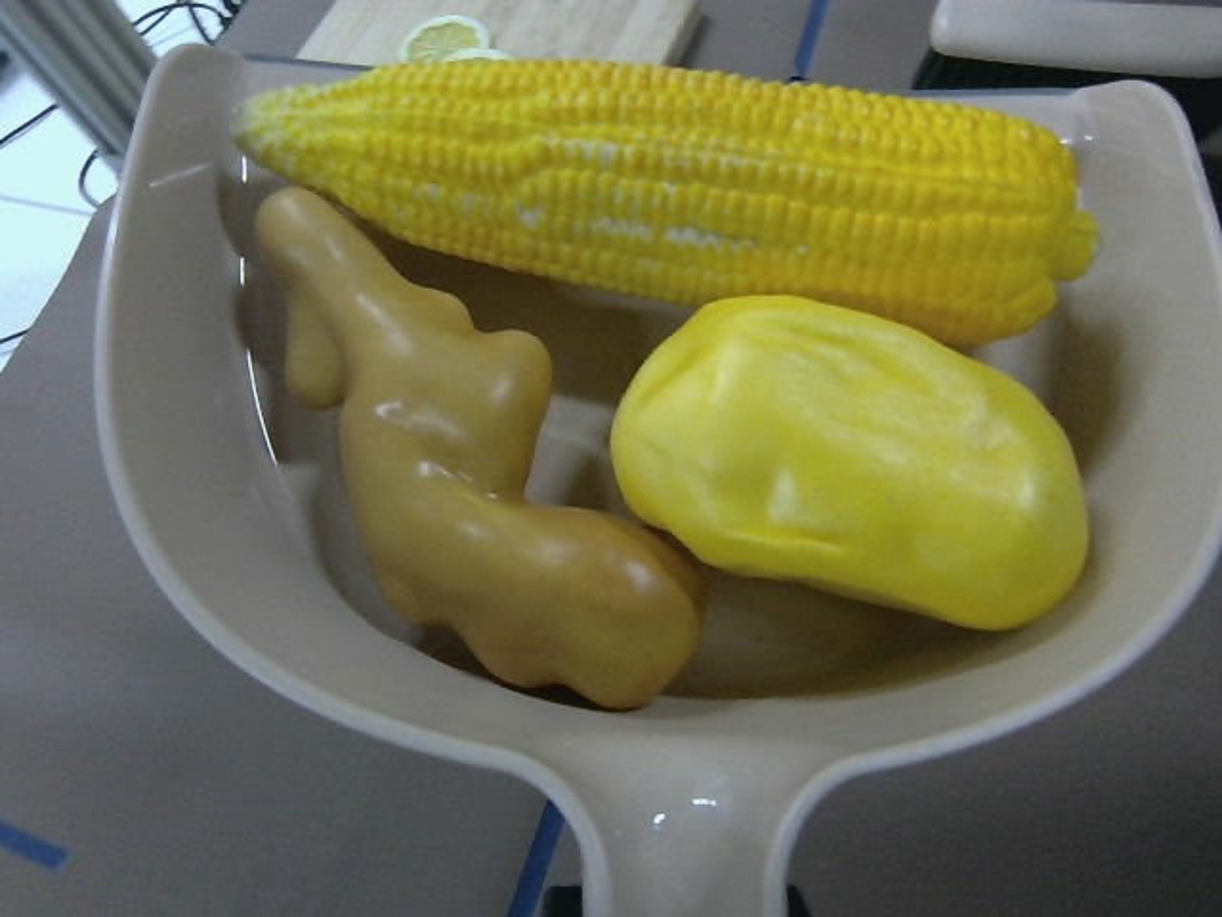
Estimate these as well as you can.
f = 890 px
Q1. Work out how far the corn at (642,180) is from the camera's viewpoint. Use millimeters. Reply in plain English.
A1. The corn at (642,180) appears at a camera distance of 171 mm.

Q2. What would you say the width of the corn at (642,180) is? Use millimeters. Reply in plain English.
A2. The corn at (642,180) is roughly 45 mm across.

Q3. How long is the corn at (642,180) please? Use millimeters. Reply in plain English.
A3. At full length, the corn at (642,180) measures close to 179 mm.

